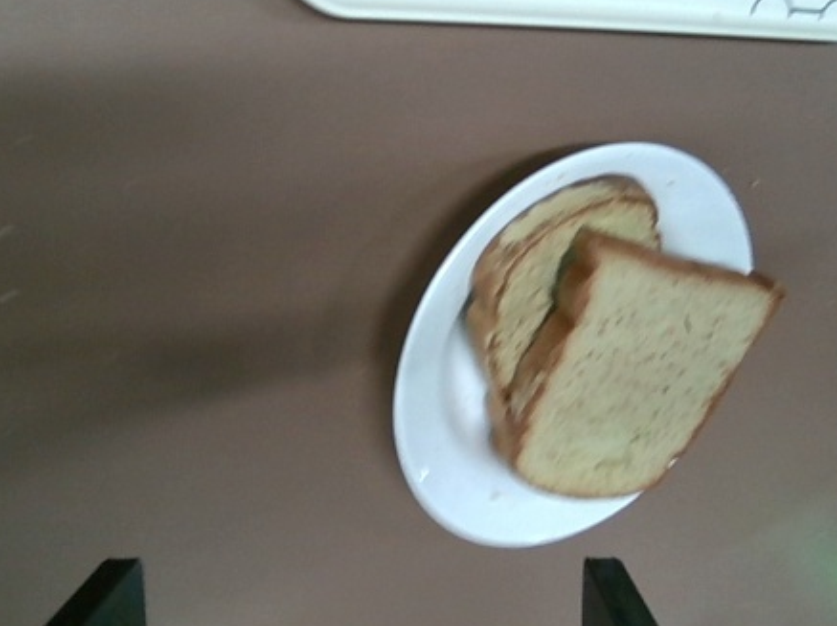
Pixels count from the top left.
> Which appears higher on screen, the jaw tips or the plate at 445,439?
the plate at 445,439
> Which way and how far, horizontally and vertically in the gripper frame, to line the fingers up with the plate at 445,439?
1.0in to the right, then 1.1in down
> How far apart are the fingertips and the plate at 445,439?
8.2in
